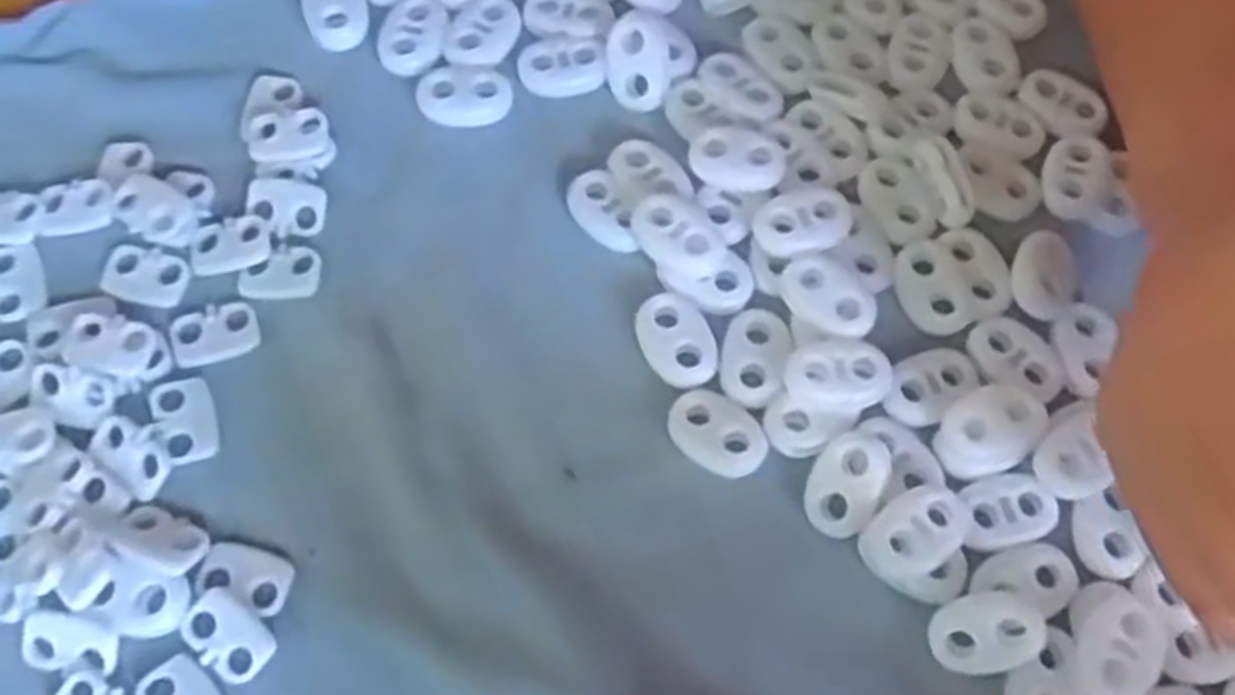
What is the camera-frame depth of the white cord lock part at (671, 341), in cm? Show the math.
Edges: (675, 294), (675, 389)
True size across the line of sight: about 2.1 cm
Size in pixels = 389 - 294 = 95 px
Focal length: about 1070 px
Distance = focal length * true size / size in pixels = 1070 * 2.1 / 95 = 23.7 cm
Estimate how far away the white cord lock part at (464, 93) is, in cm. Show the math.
Edges: (415, 95), (513, 95)
True size across the line of sight: about 2.3 cm
Size in pixels = 513 - 415 = 98 px
Distance = focal length * true size / size in pixels = 1070 * 2.3 / 98 = 25.1 cm
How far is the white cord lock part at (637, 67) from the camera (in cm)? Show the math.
Edges: (638, 11), (637, 113)
True size across the line of sight: about 2.4 cm
Size in pixels = sqrt((638 - 637)^2 + (113 - 11)^2) = 102 px
Distance = focal length * true size / size in pixels = 1070 * 2.4 / 102 = 25.2 cm
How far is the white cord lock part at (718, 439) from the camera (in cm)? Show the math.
Edges: (674, 403), (761, 466)
True size across the line of sight: about 2.3 cm
Size in pixels = sqrt((761 - 674)^2 + (466 - 403)^2) = 107 px
Distance = focal length * true size / size in pixels = 1070 * 2.3 / 107 = 23.0 cm
